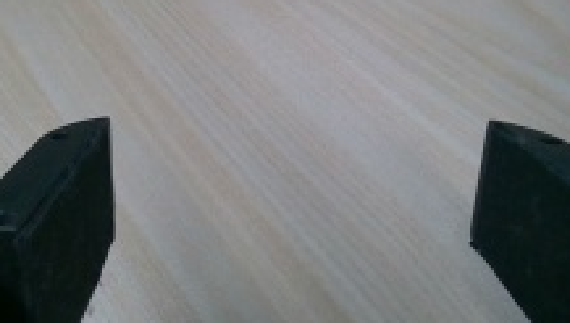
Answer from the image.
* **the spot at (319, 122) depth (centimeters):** 16.7
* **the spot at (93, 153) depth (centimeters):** 8.4
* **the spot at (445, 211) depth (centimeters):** 15.2
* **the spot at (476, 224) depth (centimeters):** 10.6
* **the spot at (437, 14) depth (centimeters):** 18.9
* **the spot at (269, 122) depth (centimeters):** 16.7
